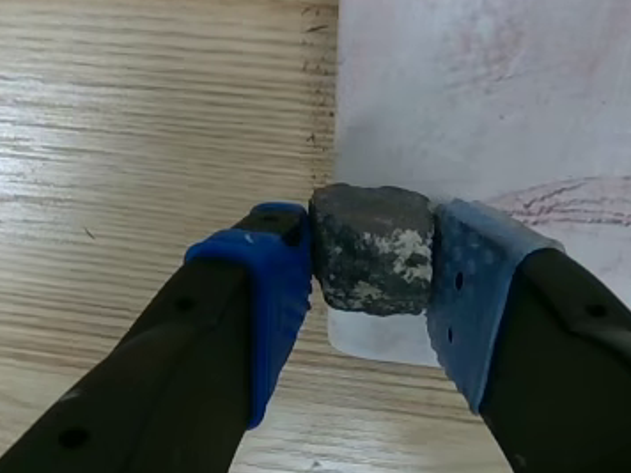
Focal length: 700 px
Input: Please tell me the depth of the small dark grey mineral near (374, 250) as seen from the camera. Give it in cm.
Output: around 12.6 centimetres
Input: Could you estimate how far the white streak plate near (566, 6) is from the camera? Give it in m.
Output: around 0.100 metres
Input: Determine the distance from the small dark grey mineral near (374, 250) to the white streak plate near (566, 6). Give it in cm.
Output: around 5.1 centimetres
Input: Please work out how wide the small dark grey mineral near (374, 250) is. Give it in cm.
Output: around 2.3 centimetres
